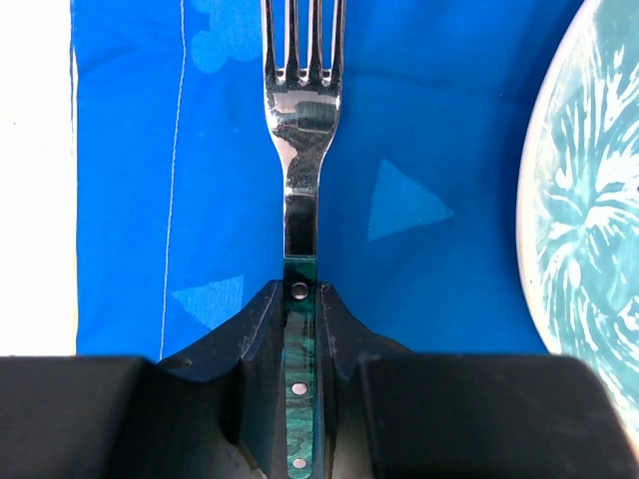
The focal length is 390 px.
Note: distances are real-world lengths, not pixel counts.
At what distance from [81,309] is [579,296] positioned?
0.660ft

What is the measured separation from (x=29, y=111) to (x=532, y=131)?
0.188 metres

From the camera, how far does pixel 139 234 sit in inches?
6.43

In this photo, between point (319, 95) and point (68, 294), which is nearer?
point (319, 95)

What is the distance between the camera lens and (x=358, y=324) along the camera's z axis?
0.323ft

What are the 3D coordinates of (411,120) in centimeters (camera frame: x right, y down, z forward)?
(3.5, -4.5, 14.0)

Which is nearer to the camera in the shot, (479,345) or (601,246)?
(601,246)

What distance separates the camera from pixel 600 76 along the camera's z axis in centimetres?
11.5

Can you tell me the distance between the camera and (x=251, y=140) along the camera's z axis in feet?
0.488

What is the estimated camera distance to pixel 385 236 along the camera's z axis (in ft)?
0.497

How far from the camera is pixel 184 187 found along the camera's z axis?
0.512ft

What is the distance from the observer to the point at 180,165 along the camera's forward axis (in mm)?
154

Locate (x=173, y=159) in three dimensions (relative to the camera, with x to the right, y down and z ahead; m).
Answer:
(-0.056, -0.034, 0.154)

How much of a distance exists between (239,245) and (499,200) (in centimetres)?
10.2

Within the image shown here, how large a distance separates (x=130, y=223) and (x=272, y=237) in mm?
61

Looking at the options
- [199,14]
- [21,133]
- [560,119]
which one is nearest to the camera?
[560,119]

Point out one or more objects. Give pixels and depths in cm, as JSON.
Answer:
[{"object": "fork", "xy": [302, 150], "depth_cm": 12.3}]

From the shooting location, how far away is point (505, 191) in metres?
0.142
